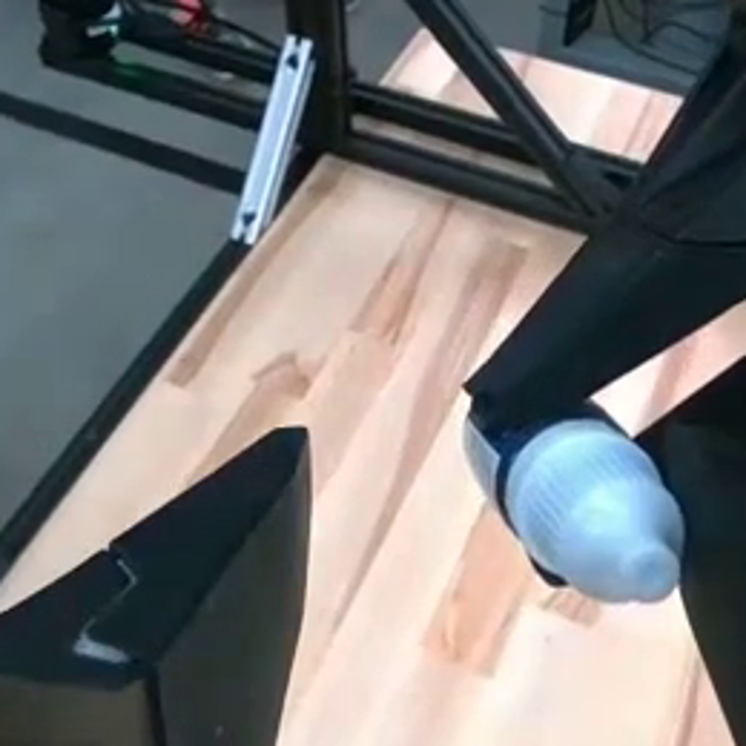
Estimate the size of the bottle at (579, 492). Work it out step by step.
Physical size: about 2.5 cm
Edges: (536, 428), (654, 601)
Size in the image = sqrt((654 - 536)^2 + (601 - 428)^2) = 209 px
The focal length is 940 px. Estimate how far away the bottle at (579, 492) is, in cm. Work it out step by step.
Depth = focal length * physical size / size in the image = 940 * 2.5 / 209 = 11.2 cm
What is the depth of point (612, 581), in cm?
10.1
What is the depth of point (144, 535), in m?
0.078
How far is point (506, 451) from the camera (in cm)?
11.9
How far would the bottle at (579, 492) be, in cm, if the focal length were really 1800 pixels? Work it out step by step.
Depth = focal length * physical size / size in the image = 1800 * 2.5 / 209 = 21.5 cm
